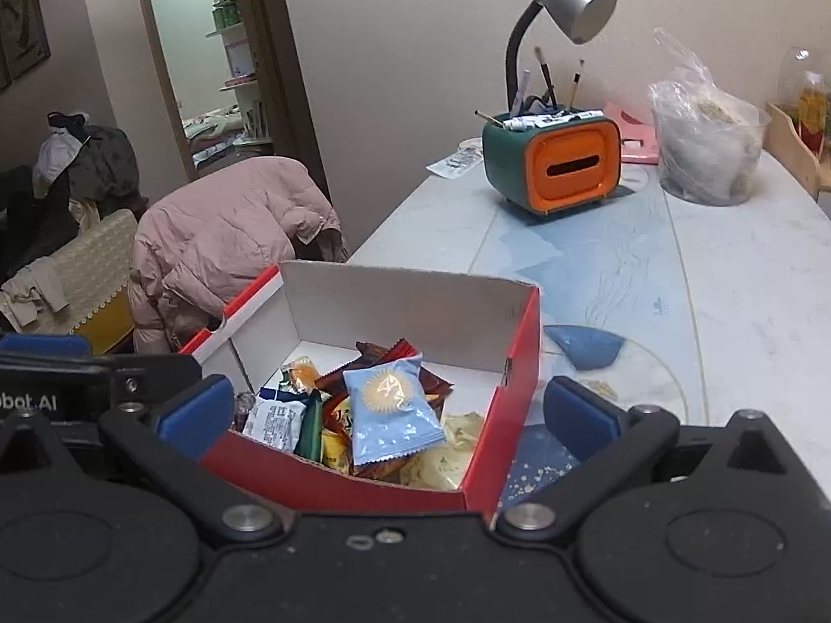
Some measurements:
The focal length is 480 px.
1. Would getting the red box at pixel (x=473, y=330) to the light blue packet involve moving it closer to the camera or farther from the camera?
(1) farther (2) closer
(2)
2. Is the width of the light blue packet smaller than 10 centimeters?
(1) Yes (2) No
(1)
